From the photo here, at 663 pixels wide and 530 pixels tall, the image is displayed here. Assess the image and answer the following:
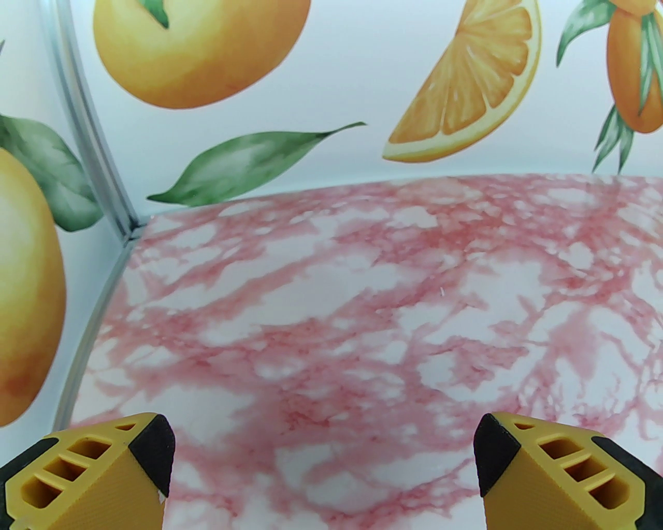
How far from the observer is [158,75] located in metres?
0.34

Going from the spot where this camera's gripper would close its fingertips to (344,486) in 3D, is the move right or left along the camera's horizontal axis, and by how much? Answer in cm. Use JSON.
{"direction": "right", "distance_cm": 1.9}

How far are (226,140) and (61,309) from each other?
0.967ft

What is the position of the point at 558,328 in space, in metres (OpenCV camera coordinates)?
(0.195, 0.051, 0.235)

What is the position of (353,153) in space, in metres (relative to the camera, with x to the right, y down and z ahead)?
(0.041, -0.145, 0.432)

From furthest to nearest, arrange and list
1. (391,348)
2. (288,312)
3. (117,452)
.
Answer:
(288,312), (391,348), (117,452)

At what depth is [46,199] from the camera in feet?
1.00

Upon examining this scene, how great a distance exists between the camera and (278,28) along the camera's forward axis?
321 mm

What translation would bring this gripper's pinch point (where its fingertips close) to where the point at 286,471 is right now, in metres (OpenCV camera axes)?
(-0.017, 0.082, 0.098)

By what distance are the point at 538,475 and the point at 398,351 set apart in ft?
0.63

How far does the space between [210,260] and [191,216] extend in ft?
0.34

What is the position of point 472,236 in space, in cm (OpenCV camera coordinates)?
(15.2, -3.0, 33.0)

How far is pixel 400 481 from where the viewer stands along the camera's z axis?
0.18m

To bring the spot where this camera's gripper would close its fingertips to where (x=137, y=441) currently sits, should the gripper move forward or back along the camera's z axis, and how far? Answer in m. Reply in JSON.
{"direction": "back", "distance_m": 0.020}

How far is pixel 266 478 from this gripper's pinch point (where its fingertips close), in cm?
13.2

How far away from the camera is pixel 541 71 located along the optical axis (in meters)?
0.34

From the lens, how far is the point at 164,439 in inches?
3.42

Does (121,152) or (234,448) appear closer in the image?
(234,448)

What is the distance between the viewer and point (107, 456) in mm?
63

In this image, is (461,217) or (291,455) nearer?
(291,455)

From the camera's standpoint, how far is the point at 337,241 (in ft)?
1.14

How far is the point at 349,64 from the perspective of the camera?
354 mm

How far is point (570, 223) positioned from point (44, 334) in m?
0.61

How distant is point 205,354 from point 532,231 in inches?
13.52

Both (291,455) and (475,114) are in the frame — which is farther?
(475,114)

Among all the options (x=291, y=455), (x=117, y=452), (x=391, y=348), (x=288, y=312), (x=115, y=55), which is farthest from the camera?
(x=115, y=55)
